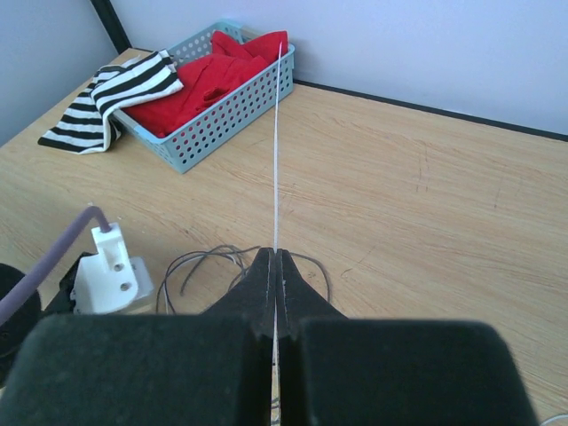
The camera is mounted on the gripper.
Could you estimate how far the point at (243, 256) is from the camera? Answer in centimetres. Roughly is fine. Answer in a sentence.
I'd say 47 cm.
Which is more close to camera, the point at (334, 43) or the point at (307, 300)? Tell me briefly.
The point at (307, 300), by the look of it.
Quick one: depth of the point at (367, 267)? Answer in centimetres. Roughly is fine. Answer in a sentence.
It's 43 cm away.
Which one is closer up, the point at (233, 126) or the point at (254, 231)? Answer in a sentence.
It's the point at (254, 231).
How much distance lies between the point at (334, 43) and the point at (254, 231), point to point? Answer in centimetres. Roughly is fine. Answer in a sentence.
It's about 37 cm.
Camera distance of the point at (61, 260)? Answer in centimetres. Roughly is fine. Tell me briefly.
About 50 cm from the camera.
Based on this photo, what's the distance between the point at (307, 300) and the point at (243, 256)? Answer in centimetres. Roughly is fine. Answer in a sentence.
It comes to 38 cm.
